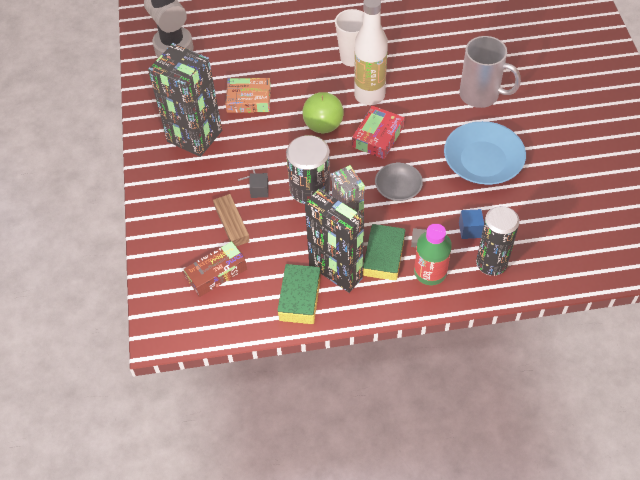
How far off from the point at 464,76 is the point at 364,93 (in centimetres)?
19.0

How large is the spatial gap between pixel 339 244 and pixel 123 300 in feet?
3.317

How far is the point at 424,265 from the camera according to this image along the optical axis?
56.78 inches

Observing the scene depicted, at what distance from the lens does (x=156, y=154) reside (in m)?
1.659

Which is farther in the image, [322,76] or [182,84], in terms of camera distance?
[322,76]

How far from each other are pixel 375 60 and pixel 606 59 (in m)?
0.492

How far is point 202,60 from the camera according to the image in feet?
4.993

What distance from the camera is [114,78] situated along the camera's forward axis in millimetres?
2658

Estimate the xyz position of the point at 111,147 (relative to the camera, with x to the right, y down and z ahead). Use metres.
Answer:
(-0.590, -0.262, 2.509)

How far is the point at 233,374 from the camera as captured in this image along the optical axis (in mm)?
2110

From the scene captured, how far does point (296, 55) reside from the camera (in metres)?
1.792

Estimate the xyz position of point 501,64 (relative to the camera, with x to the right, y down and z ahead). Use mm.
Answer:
(331, -320, 1618)

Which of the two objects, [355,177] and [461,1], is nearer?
[355,177]

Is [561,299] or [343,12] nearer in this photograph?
[561,299]

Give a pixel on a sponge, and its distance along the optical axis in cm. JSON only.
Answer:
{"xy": [299, 294], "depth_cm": 144.1}

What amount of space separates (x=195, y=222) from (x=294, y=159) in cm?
21.7

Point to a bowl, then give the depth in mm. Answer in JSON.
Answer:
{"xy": [398, 181], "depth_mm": 1603}

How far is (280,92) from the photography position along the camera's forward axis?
173.7cm

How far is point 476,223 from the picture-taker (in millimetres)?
1506
